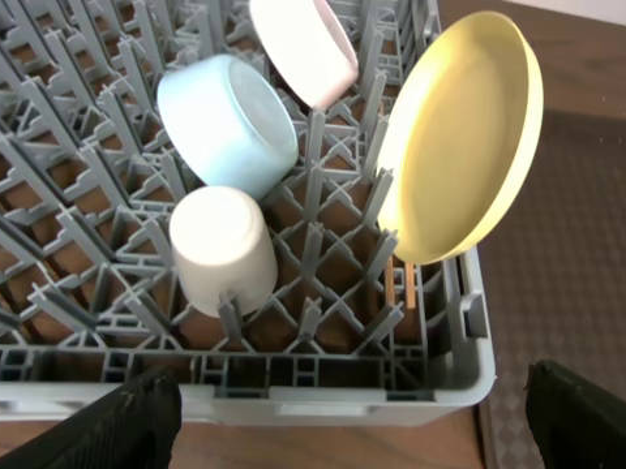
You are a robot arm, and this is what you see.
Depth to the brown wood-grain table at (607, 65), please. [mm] 545
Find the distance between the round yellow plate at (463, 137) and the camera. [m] 0.318
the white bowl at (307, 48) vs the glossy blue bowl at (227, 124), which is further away white bowl
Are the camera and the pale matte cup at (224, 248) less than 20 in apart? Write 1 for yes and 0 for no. 1
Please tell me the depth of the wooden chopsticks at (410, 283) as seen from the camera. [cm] 35.8
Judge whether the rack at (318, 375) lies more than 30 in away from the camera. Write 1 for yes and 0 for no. 0
